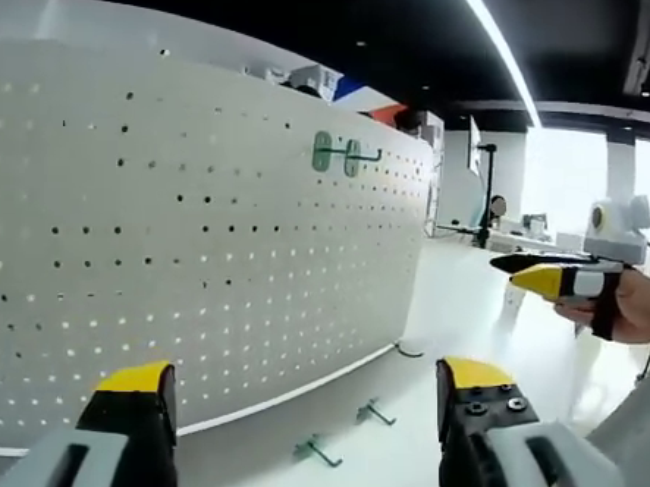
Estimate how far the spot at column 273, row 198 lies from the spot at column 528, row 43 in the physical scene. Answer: 381.0 centimeters
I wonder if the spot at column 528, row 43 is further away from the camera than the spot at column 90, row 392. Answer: yes
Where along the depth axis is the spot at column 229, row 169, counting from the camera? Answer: 25.5 centimeters
